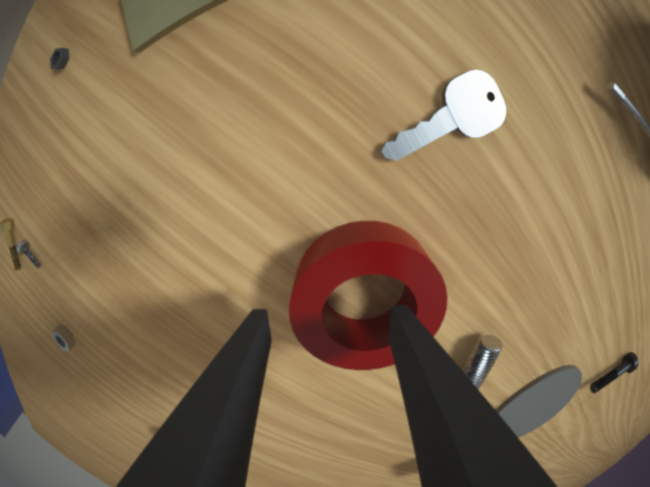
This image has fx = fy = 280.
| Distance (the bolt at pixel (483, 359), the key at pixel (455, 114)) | 10 centimetres |
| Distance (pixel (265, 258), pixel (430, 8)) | 11 centimetres |
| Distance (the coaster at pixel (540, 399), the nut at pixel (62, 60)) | 34 centimetres |
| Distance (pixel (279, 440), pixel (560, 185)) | 22 centimetres |
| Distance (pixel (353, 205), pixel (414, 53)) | 6 centimetres |
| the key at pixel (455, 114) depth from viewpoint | 8 centimetres |
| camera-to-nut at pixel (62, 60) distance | 7 centimetres |
